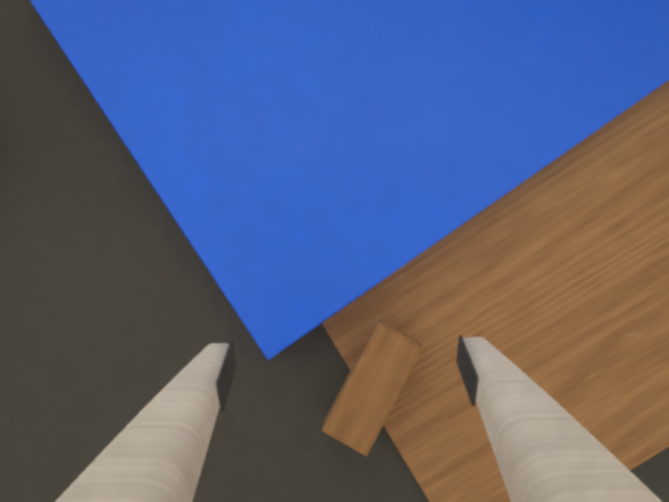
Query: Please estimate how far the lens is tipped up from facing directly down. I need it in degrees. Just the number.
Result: 6
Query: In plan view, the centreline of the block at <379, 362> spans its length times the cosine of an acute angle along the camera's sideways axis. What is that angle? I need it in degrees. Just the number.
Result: 62
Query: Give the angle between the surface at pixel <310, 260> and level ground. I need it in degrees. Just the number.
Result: 0
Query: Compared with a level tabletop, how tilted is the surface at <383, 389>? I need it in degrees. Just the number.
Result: 0
